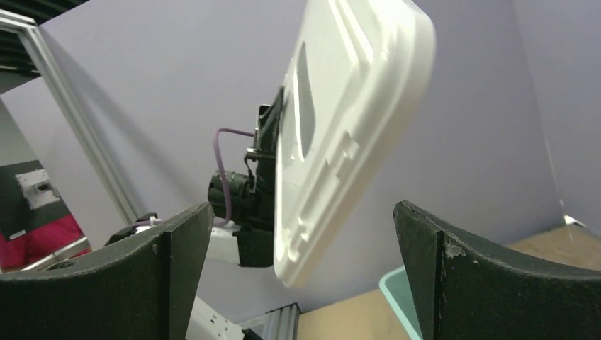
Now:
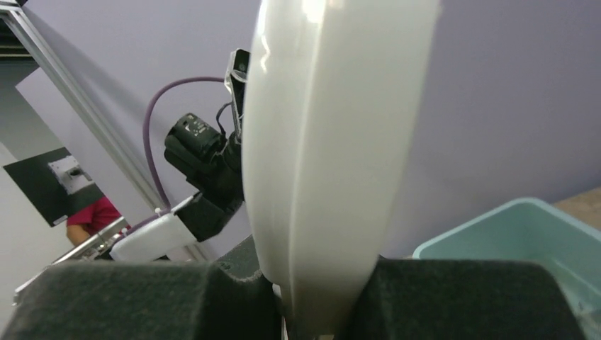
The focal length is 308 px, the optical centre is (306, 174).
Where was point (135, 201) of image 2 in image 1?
[104, 223]
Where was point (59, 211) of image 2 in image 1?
[17, 225]
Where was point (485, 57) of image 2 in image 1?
[441, 122]
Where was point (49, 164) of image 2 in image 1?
[17, 176]
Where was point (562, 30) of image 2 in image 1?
[496, 109]
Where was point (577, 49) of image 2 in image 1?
[507, 125]
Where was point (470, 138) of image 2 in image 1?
[428, 187]
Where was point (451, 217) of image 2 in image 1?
hidden
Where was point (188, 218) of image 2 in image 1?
moved
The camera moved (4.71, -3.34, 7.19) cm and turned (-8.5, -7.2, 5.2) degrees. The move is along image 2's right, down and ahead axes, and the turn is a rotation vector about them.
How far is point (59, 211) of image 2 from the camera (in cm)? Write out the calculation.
Match in image 1: (17, 225)
Lens distortion: small
Without the rotation = (17, 225) rotated by (8.5, 7.2, -5.2) degrees = (90, 197)
Shift in x = 90 − 59 = 31 px
Pixels from centre = 90 − 306 = -216 px
Depth = (focal length × move right − pixels from centre × move ahead) / shift = (308 × 4.71 − (-216) × 7.19) / 31 = (1450.68 − (-1553.04)) / 31 = 3003.72 / 31 = 96.9 cm
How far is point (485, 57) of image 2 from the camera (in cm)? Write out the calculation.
Match in image 1: (441, 122)
Lens distortion: small
Without the rotation = (441, 122) rotated by (8.5, 7.2, -5.2) degrees = (489, 53)
Shift in x = 489 − 485 = 4 px, too small to triangulate
Estimated depth ≈ 58.6 cm
